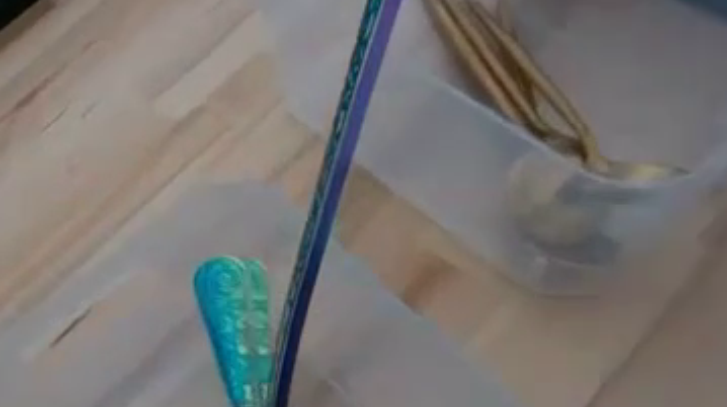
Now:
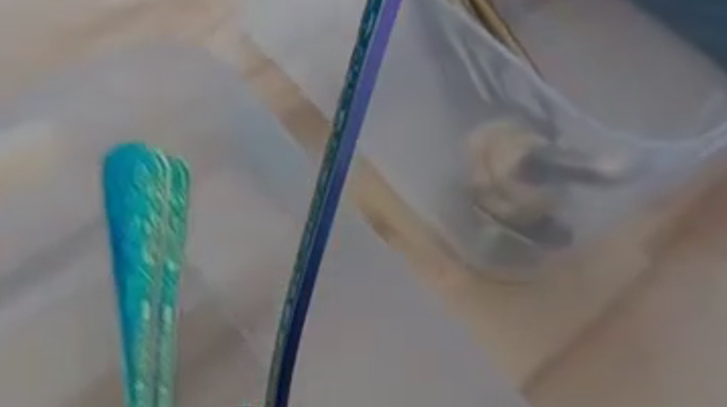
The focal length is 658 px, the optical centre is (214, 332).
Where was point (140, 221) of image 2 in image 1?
[231, 320]
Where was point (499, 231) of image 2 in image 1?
[546, 260]
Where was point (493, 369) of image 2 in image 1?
[563, 383]
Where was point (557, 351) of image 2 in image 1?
[624, 355]
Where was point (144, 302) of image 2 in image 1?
[246, 386]
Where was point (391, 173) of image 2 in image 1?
[443, 218]
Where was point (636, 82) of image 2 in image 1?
[674, 75]
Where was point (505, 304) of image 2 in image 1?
[567, 320]
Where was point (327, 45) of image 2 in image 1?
[367, 111]
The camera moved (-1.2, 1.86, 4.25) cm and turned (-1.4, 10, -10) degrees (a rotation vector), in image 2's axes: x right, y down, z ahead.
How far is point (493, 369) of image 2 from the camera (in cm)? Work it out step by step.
Match in image 1: (563, 383)
Lens distortion: small
With the camera's turn undone = (563, 383) rotated by (1.4, -10, 10) degrees = (416, 410)
Shift in x = 416 - 493 = -77 px
Pixels from centre = 416 - 214 = 202 px
Depth = (focal length * move right - pixels from centre * move ahead) / shift = (658 * (-1.2) - 202 * 4.25) / (-77) = (-789.6 - 858.5) / (-77) = -1648.1 / (-77) = 21.4 cm
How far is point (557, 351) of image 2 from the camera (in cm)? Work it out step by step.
Match in image 1: (624, 355)
Lens distortion: small
With the camera's turn undone = (624, 355) rotated by (1.4, -10, 10) degrees = (471, 393)
Shift in x = 471 - 557 = -86 px
Pixels from centre = 471 - 214 = 257 px
Depth = (focal length * move right - pixels from centre * move ahead) / shift = (658 * (-1.2) - 257 * 4.25) / (-86) = (-789.6 - 1092.25) / (-86) = -1881.85 / (-86) = 21.9 cm
